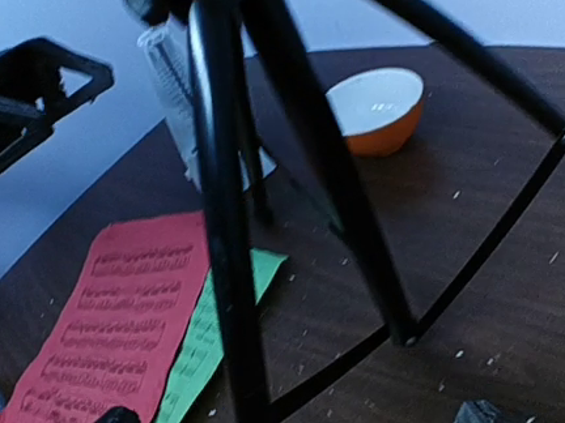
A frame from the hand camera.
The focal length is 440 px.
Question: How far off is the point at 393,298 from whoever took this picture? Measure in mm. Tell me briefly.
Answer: The point at 393,298 sits 239 mm from the camera.

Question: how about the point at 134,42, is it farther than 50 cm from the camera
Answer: Yes.

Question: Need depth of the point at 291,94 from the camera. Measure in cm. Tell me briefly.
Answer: The range from the camera to the point at 291,94 is 16 cm.

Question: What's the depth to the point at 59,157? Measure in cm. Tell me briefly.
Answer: The point at 59,157 has a depth from the camera of 73 cm.

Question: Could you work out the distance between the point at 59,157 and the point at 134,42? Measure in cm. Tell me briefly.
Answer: The estimated distance from the point at 134,42 to the point at 59,157 is 26 cm.

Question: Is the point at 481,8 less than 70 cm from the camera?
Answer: Yes.

